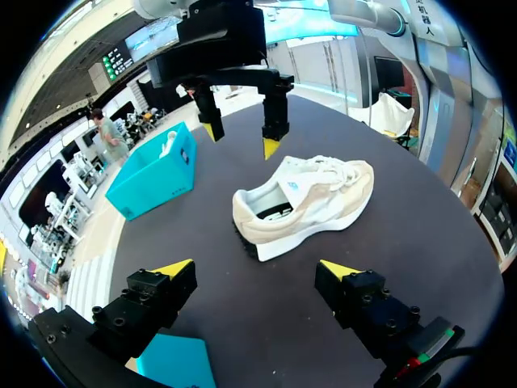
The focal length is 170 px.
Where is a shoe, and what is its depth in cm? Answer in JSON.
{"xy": [317, 194], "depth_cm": 22.7}
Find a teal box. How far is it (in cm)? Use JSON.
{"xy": [148, 181], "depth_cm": 42.9}
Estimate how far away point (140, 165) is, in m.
0.67
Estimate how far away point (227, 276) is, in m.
0.28
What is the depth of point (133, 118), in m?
4.70
